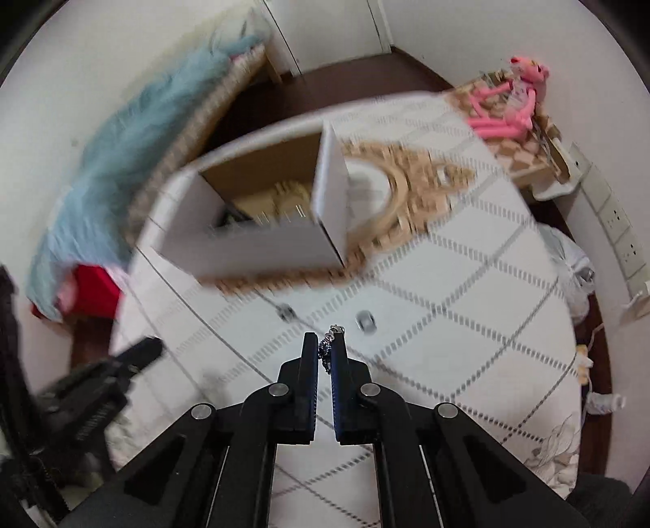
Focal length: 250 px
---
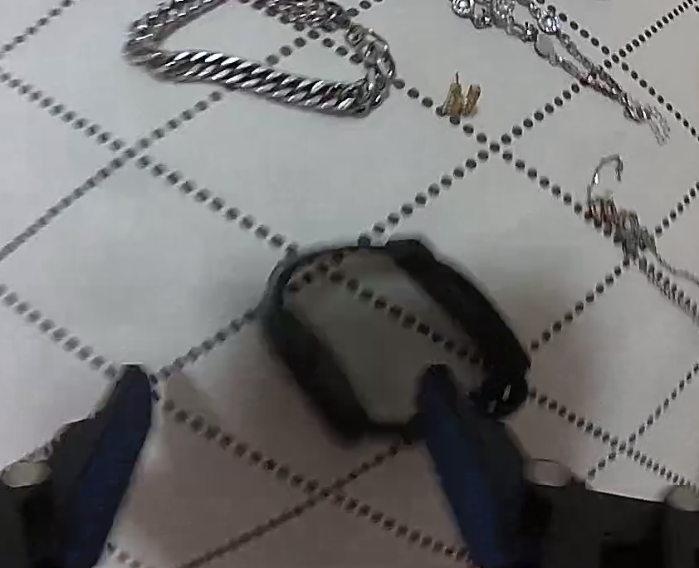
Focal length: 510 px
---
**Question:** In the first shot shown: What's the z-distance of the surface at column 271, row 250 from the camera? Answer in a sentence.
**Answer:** Relative to the camera, the surface at column 271, row 250 sits at a depth of 19.7 centimeters.

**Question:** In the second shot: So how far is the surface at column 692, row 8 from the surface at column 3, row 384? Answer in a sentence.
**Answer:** The surface at column 3, row 384 lies at a distance from the surface at column 692, row 8 of about 29.2 centimeters.

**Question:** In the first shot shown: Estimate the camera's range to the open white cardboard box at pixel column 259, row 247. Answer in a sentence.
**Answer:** Looking through the camera, the open white cardboard box at pixel column 259, row 247 is about 19.4 centimeters away.

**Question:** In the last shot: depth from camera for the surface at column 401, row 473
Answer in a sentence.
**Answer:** The surface at column 401, row 473 is at a depth of 14.8 centimeters.

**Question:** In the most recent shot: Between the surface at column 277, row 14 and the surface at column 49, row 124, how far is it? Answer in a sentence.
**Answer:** From the surface at column 49, row 124 to the surface at column 277, row 14 it is 7.6 centimeters.

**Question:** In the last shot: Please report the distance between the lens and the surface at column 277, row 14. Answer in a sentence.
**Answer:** The surface at column 277, row 14 is at a depth of 13.3 centimeters.

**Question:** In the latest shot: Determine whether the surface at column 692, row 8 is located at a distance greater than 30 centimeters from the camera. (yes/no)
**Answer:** no

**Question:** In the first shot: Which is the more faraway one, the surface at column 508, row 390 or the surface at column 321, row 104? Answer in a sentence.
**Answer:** Between the surface at column 321, row 104 and the surface at column 508, row 390, the one that lies farther from the camera is the surface at column 321, row 104.

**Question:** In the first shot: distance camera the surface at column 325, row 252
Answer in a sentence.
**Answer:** Measured from the camera, the surface at column 325, row 252 is 19.3 centimeters away.

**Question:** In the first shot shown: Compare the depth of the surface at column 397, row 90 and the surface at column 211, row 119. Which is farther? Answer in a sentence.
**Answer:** Of the surface at column 397, row 90 and the surface at column 211, row 119, the more remote from the camera is the surface at column 397, row 90.

